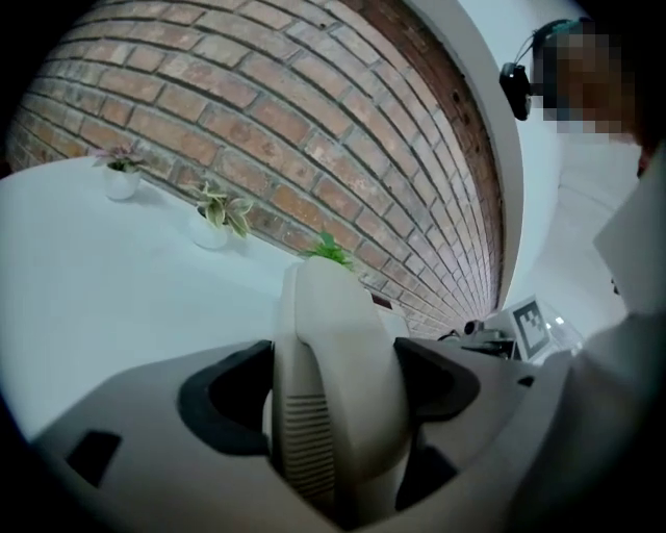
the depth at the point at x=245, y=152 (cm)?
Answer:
21.3 cm
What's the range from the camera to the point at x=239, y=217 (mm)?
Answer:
171 mm
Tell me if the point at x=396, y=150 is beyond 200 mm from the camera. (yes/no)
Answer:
Yes
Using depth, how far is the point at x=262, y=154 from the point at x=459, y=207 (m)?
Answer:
0.593 m
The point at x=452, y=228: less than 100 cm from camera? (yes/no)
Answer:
Yes
